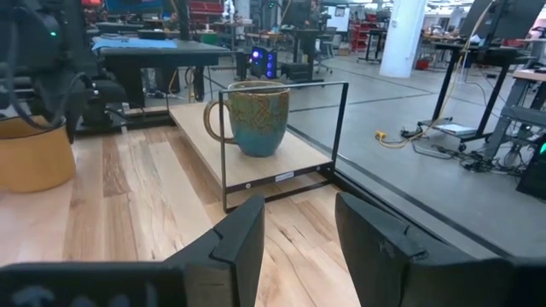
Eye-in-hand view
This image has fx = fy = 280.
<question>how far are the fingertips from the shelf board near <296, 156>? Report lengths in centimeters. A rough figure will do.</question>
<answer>39 centimetres</answer>
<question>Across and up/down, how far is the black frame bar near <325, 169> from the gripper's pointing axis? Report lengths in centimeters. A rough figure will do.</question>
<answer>right: 8 centimetres and down: 14 centimetres</answer>
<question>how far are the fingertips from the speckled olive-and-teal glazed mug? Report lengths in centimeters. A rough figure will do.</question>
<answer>33 centimetres</answer>
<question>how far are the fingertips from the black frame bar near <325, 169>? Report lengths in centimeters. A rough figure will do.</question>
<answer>40 centimetres</answer>
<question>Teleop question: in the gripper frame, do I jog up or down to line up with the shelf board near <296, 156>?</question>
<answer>down</answer>
